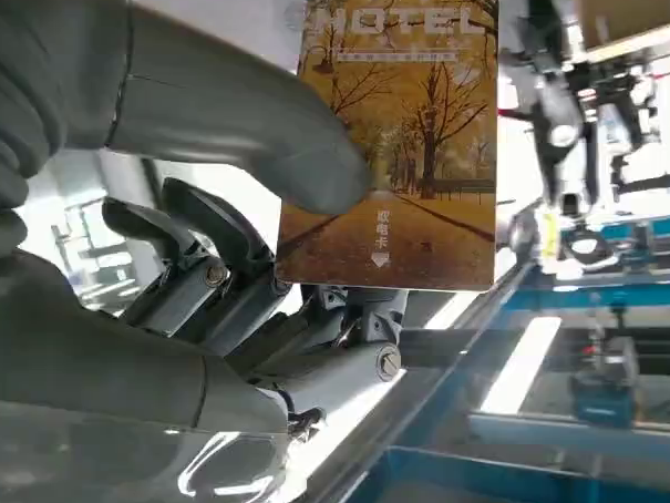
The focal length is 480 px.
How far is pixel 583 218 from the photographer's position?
1.978 metres

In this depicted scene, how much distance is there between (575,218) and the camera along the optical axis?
2.000m

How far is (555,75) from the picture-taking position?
175.8 centimetres

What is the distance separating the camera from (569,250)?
214.2cm

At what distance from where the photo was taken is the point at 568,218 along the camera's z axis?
2042mm

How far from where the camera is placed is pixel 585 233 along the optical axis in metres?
2.111

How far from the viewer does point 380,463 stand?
2490 mm
